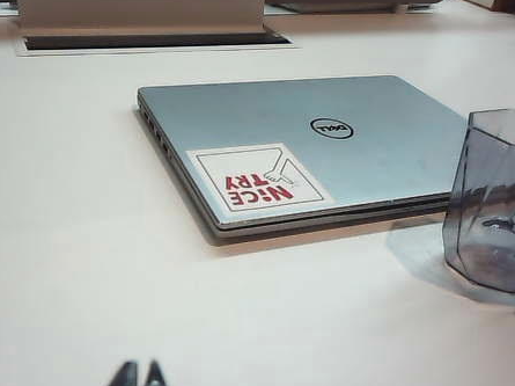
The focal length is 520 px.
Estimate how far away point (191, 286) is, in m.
0.33
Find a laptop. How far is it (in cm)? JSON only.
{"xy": [279, 154], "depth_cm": 44.3}
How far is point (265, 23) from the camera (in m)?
0.85
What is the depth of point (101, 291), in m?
0.32
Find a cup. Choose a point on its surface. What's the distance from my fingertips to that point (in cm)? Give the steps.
Where the fingertips would meet: at (141, 381), depth ≈ 9.5 cm
Cup: at (498, 241), depth ≈ 34.1 cm
Forward = object depth - fingertip depth = 34.1 - 9.5 = 24.6 cm
Right of the fingertips ≈ 20.6 cm
Down from the fingertips ≈ 0.8 cm
Distance = √(forward² + right² + down²) = √(24.6² + 20.6² + 0.8²) = 32.1 cm
